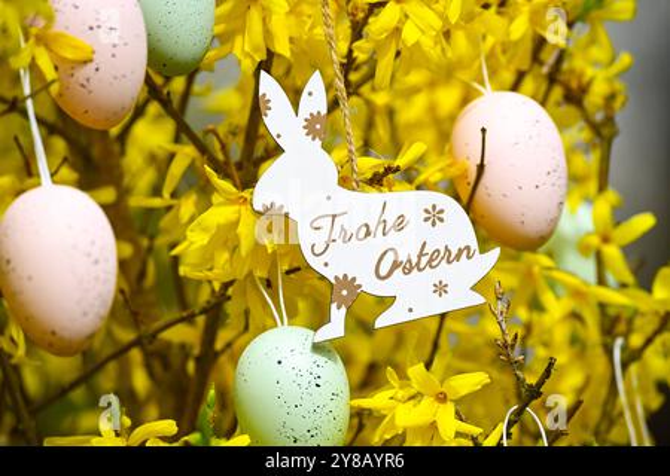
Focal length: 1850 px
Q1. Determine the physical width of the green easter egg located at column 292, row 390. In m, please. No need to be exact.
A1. 0.04 m

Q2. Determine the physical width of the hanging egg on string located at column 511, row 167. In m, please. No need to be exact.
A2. 0.04 m

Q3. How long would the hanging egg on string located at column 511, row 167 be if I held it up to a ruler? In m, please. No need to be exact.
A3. 0.07 m

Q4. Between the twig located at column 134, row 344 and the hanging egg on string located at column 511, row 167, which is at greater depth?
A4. the twig

